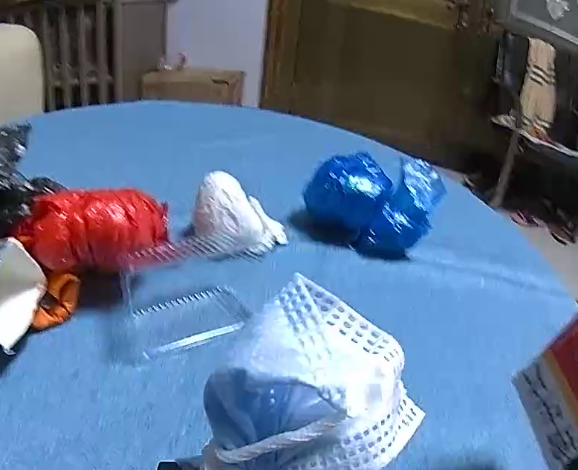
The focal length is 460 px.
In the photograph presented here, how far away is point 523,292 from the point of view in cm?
36.1

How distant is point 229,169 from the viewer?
0.485m

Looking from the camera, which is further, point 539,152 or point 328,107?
point 328,107

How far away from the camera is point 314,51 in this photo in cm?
250.7

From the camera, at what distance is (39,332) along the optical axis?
0.240 meters

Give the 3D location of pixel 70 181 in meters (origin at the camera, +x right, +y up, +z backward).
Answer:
(-0.219, 0.065, -0.433)

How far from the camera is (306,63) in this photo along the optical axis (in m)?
2.547

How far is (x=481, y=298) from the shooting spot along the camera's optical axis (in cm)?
34.0

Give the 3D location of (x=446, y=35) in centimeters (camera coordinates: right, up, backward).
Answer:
(91.6, 119.5, -236.4)

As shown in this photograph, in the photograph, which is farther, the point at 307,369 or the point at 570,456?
the point at 570,456

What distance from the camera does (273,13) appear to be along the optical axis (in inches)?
93.14

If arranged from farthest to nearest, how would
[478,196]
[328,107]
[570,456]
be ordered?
[328,107]
[478,196]
[570,456]

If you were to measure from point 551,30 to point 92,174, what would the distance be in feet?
9.213

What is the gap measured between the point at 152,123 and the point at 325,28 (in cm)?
212.4

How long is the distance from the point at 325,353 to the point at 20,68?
98.0cm

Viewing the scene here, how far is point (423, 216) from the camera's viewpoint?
0.353 m

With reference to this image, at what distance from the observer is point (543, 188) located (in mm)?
2549

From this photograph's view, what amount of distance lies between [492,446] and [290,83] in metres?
2.578

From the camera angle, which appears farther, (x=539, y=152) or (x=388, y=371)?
(x=539, y=152)

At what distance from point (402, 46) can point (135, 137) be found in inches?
89.96

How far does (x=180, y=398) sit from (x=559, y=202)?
9.439 feet

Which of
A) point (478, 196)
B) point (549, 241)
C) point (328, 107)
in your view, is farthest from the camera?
point (328, 107)

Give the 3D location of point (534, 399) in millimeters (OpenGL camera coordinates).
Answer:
(103, -59, -159)
